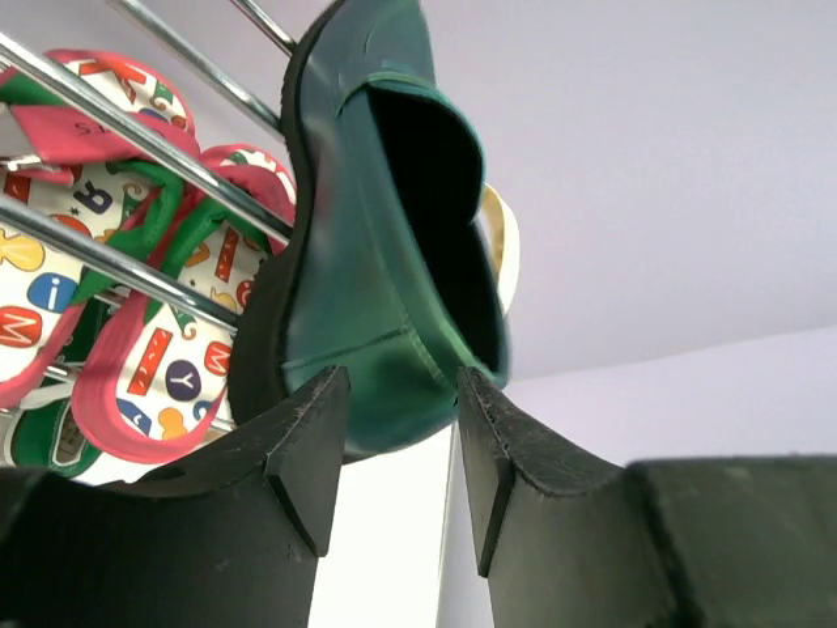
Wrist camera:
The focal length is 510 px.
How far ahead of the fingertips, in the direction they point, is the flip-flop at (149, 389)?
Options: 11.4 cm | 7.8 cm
7.8 cm
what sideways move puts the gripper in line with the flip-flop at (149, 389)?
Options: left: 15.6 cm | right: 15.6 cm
left: 15.6 cm
